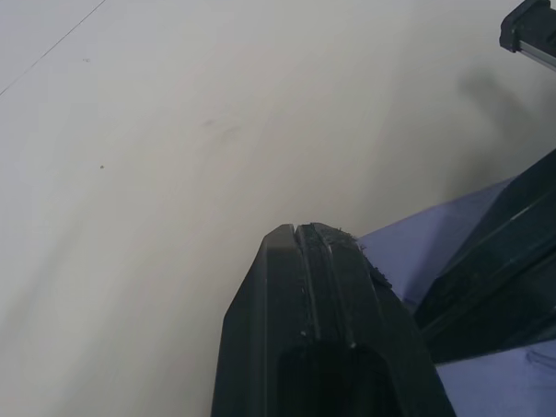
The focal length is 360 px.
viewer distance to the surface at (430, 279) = 9.1 cm
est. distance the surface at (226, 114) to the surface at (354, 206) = 6.5 cm
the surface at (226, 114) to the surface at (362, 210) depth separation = 3.1 cm
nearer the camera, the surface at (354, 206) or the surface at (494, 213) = The surface at (494, 213)
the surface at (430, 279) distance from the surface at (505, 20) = 9.1 cm
